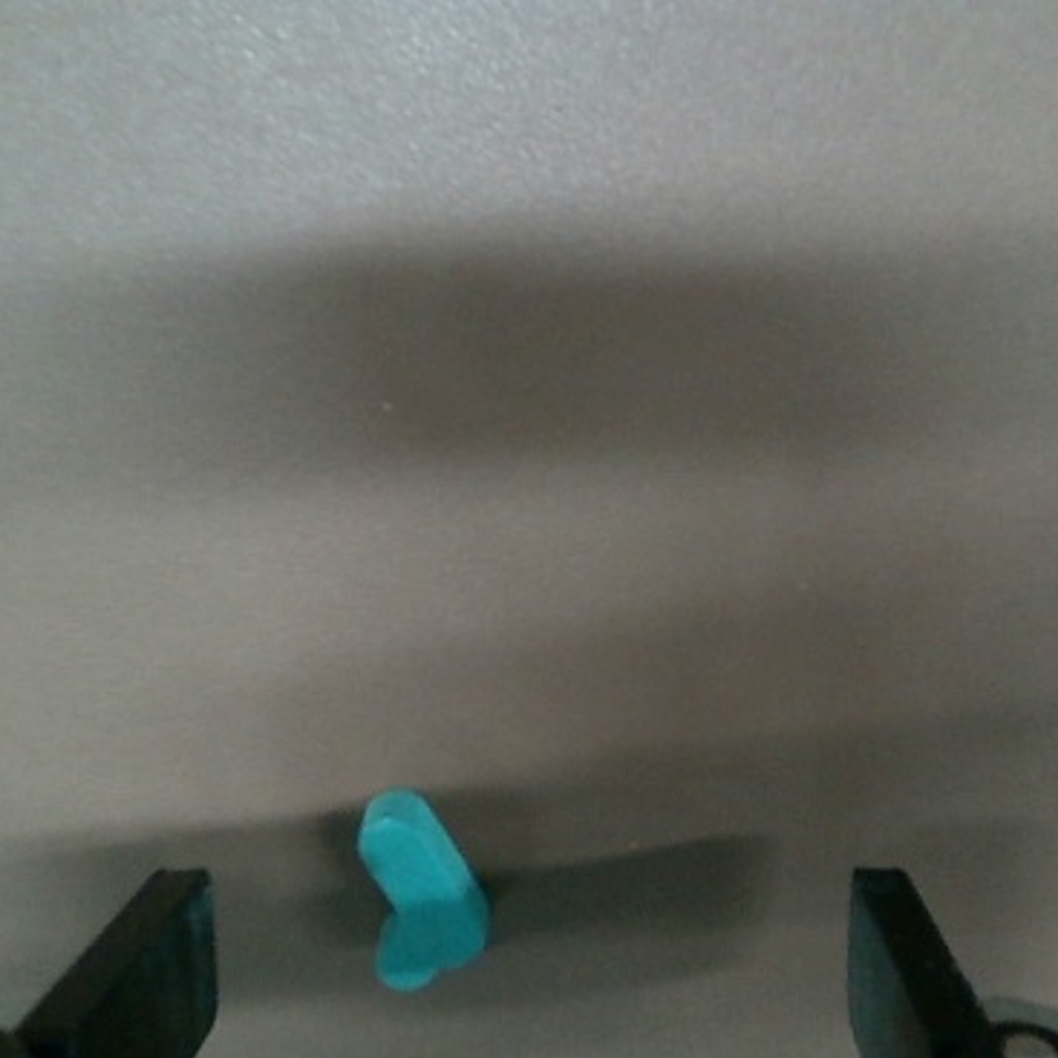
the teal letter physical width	13 mm
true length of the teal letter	27 mm
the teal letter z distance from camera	152 mm
